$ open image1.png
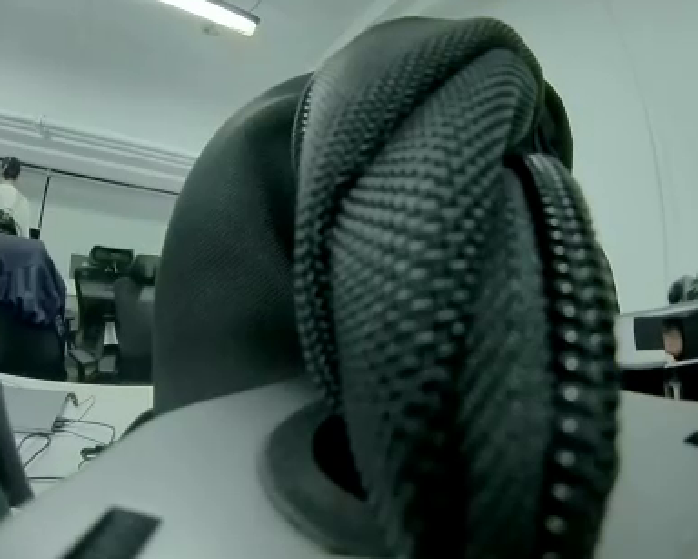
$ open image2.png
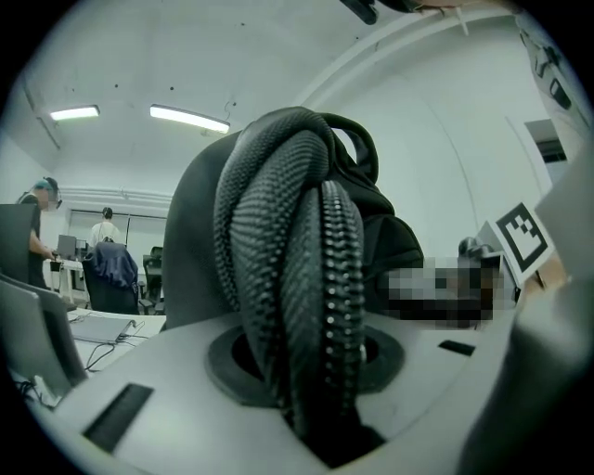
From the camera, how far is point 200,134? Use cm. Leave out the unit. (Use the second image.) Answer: 183.7
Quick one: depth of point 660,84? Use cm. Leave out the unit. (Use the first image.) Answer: 39.9
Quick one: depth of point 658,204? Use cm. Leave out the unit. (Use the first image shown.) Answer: 51.0
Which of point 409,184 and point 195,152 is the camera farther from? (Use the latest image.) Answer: point 195,152
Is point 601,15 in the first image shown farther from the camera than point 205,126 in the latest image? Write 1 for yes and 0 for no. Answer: 0
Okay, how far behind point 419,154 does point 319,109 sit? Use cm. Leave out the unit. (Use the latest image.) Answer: 88.6
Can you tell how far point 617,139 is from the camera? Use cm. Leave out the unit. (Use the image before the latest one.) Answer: 59.3
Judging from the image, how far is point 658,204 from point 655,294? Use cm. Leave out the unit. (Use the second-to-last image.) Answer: 30.7
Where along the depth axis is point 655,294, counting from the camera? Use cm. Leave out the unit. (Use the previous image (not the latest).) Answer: 55.3
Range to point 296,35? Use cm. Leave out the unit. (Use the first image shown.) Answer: 197.9
